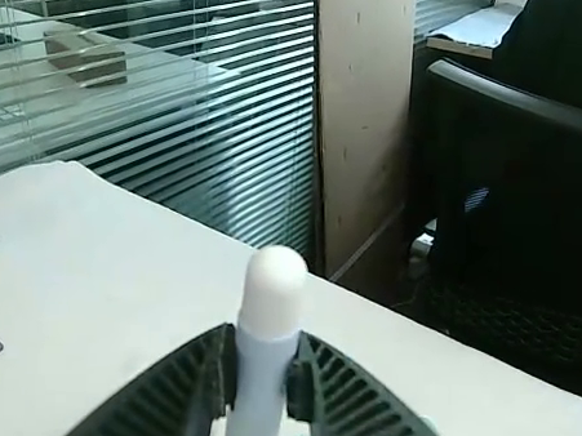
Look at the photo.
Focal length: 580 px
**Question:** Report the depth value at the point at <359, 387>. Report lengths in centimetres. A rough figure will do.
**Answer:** In this image, the depth of the point at <359, 387> is roughly 11 centimetres.

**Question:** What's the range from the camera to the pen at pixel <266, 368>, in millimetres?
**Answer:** The z-distance from the camera to the pen at pixel <266, 368> is 133 millimetres.

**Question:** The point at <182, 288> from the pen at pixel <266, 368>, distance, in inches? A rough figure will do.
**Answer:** Between the point at <182, 288> and the pen at pixel <266, 368>, the distance is 18 inches.

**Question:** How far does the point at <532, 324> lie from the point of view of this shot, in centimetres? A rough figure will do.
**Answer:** Seen from the camera, the point at <532, 324> lies at a depth of 70 centimetres.

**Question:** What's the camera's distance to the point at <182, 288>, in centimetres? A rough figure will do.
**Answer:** The point at <182, 288> sits 57 centimetres from the camera.

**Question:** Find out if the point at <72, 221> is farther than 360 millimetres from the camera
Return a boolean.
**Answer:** True

